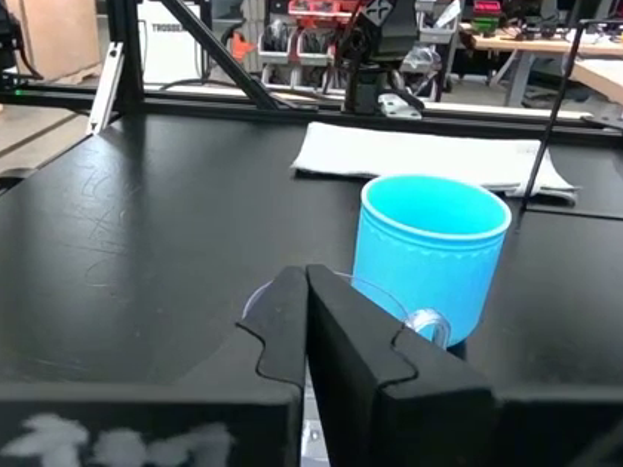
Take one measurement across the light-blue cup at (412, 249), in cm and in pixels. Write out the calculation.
Real size ≈ 8.0 cm
Opposite edges: (358, 232), (492, 275)
Size in pixels = √((492 - 358)² + (275 - 232)²) = 141 px
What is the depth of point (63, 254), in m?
0.402
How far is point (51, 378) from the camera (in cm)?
28.4
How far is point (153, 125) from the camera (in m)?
0.708
